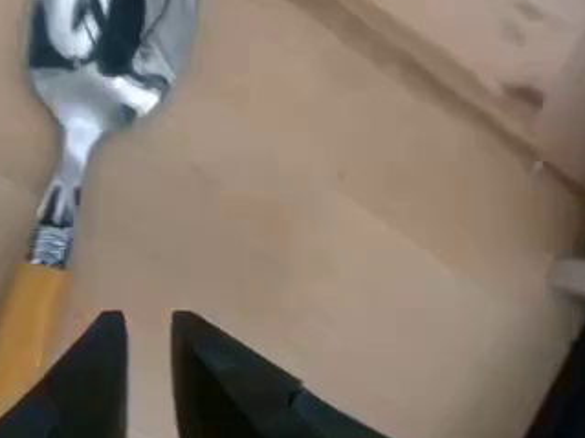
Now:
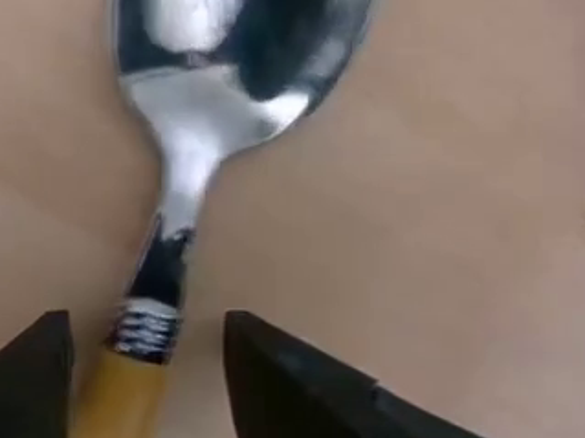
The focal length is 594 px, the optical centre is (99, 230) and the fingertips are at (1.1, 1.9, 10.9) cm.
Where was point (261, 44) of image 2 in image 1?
[125, 56]
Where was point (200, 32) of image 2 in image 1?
[83, 46]
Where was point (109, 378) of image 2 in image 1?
[27, 280]
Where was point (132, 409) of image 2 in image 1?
[43, 301]
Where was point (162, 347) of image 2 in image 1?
[62, 258]
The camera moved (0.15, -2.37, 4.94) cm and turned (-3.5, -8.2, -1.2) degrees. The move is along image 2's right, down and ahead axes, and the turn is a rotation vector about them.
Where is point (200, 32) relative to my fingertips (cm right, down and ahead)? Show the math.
In image 1: (83, 46)
Lens distortion: small
Without the rotation = (83, 46) rotated by (3.5, 8.2, 1.2) degrees = (173, 5)
Shift in x = 173 - 200 = -27 px
Pixels from centre = 173 - 99 = 74 px
Depth = (focal length × move right - pixels from centre × move ahead) / shift = (594 × 0.15 - 74 × 4.94) / (-27) = (89.1 - 365.56) / (-27) = -276.46 / (-27) = 10.2 cm
Right of the camera = (x - centre x) × depth / focal length = (200 - 99) × 10.2 / 594 = 1.7 cm
Down from the camera = (y - centre y) × depth / focal length = (32 - 230) × 10.2 / 594 = -3.4 cm
From the fingertips = (right, down, depth) - fingertips = (1.7, -3.4, 10.2) - (1.1, 1.9, 10.9) = (0.6, -5.3, -0.7) cm
Would the fingertips close on that exact spot? no
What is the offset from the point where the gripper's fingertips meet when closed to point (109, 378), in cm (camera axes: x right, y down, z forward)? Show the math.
In image 1: (27, 280)
Lens distortion: small
Without the rotation = (27, 280) rotated by (3.5, 8.2, 1.2) degrees = (112, 243)
Shift in y = 243 - 378 = -135 px
Pixels from centre = 243 - 230 = 13 px
Depth = (focal length × move down - pixels from centre × move ahead) / shift = (594 × (-2.37) - 13 × 4.94) / (-135) = (-1407.78 - 64.22) / (-135) = -1472 / (-135) = 10.9 cm
Right of the camera = (x - centre x) × depth / focal length = (109 - 99) × 10.9 / 594 = 0.2 cm
Down from the camera = (y - centre y) × depth / focal length = (378 - 230) × 10.9 / 594 = 2.7 cm
From the fingertips = (right, down, depth) - fingertips = (0.2, 2.7, 10.9) - (1.1, 1.9, 10.9) = (-0.9, 0.8, 0.0) cm
Would the fingertips close on that exact spot? yes
